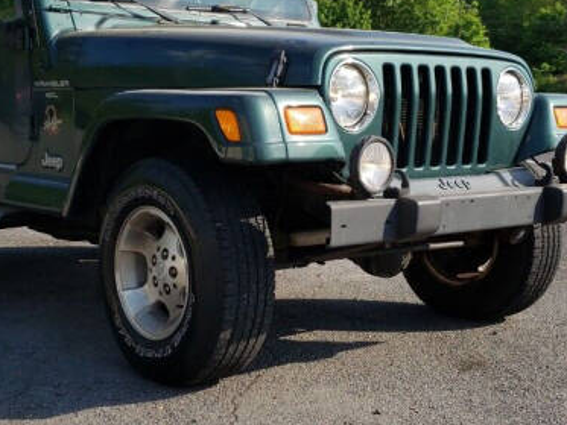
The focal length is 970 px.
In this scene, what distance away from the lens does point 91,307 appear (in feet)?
18.0

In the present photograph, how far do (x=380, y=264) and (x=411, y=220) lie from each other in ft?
2.06

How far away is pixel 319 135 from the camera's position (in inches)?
140

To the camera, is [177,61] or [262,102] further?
[177,61]

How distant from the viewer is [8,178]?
4969 mm

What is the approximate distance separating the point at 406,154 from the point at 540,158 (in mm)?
791

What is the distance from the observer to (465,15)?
49176mm

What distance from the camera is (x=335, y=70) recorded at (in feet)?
12.2

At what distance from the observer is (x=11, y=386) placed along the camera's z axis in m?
3.95

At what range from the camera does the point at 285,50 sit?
12.4 ft

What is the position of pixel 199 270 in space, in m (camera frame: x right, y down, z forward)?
(-0.32, 0.22, 3.64)

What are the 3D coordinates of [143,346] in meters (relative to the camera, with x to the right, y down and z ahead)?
(-0.57, 0.55, 3.95)

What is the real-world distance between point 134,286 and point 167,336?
0.36m

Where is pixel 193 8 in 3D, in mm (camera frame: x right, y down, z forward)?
(-465, -1058, 4997)

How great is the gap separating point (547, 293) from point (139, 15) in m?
2.89

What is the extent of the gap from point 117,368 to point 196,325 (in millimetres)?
726

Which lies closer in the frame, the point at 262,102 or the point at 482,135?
the point at 262,102

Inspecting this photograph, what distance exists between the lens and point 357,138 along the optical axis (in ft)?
12.3

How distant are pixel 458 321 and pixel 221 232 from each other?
1964mm

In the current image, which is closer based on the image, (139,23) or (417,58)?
(417,58)

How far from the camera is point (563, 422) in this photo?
3529 millimetres
